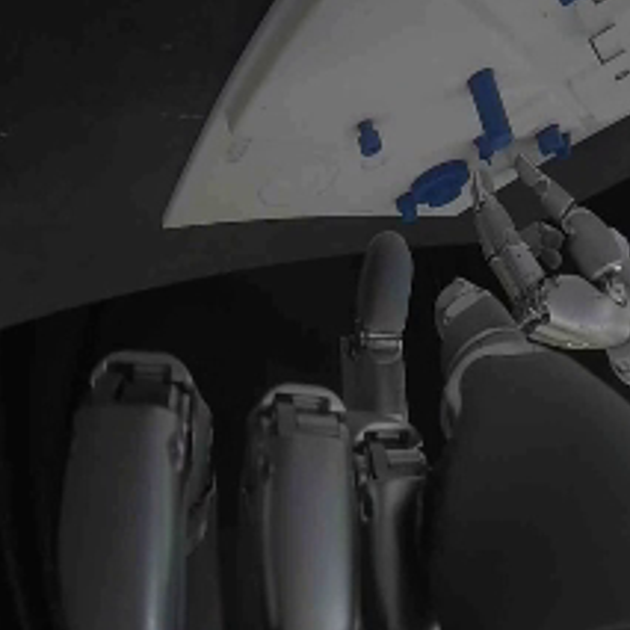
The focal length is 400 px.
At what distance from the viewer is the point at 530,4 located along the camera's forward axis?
0.554 ft

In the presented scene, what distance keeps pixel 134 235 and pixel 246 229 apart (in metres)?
0.098

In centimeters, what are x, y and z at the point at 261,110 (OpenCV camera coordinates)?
(-2.8, -7.6, 18.4)

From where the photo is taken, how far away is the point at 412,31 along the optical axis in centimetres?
16.2

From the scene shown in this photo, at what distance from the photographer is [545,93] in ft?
0.830

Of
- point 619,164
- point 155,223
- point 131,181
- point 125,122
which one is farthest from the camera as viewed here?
point 619,164

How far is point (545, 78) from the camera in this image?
0.777 ft

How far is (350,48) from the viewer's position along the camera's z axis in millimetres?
164

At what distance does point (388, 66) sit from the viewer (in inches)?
7.13

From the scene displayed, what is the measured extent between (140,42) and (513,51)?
0.185 m

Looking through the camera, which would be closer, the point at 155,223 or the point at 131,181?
the point at 131,181

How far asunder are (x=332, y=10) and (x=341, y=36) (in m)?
0.016

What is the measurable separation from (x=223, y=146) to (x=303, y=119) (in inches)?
2.01

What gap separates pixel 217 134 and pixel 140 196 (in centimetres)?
6.8

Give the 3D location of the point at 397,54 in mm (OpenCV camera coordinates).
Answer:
(34, -100, 175)

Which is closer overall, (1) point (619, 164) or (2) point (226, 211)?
(2) point (226, 211)

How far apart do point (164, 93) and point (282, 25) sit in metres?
0.064

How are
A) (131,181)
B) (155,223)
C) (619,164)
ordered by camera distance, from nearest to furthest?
(131,181) → (155,223) → (619,164)

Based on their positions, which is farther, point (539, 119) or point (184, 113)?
point (539, 119)

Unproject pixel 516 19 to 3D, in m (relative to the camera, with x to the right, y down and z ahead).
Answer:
(0.100, -0.135, 0.180)

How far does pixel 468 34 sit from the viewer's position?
170mm

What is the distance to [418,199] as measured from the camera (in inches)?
14.44

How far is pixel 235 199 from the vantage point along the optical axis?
0.939 ft
